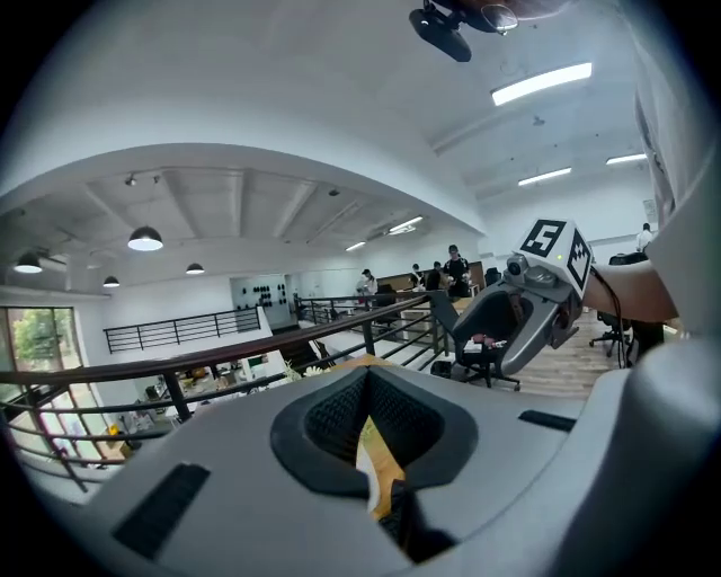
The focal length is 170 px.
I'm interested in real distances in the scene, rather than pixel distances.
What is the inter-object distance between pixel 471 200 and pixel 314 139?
416.5 cm

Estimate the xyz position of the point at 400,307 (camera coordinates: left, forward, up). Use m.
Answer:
(-0.377, 1.619, -0.214)

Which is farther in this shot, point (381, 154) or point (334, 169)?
point (381, 154)

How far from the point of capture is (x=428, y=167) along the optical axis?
226.3 centimetres

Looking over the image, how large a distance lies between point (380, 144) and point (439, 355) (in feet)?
8.84

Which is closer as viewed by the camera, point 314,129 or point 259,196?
point 314,129

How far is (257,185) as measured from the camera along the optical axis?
10.129ft

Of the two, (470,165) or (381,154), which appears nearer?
(381,154)

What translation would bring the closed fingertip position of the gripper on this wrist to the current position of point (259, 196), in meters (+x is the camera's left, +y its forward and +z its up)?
(2.479, 3.388, 2.203)

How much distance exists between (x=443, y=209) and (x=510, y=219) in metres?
3.19

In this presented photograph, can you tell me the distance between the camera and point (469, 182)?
3490mm

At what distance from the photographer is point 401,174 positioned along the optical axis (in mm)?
1750

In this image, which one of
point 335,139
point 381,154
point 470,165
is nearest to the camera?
point 335,139

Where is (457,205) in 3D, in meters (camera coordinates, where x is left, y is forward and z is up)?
(-1.844, 2.836, 1.525)

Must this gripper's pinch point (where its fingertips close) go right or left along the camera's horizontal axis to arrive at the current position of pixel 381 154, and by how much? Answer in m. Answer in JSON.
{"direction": "right", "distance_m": 0.203}

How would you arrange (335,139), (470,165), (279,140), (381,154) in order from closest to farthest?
1. (279,140)
2. (335,139)
3. (381,154)
4. (470,165)

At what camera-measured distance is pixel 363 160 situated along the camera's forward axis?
54.26 inches

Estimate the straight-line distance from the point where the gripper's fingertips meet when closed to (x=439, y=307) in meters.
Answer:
1.80

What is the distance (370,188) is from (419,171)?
1.05 m

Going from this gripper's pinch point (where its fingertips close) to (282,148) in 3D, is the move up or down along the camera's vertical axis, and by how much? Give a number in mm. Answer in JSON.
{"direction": "up", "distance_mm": 981}

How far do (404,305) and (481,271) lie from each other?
4527 mm

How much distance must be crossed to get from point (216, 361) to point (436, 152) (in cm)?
399.0

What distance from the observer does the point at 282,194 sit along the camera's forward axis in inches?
143.79

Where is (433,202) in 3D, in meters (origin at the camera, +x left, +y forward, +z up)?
(-1.007, 2.159, 1.170)

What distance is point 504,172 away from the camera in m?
2.92

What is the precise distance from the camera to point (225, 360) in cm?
70.4

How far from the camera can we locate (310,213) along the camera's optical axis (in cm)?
473.7
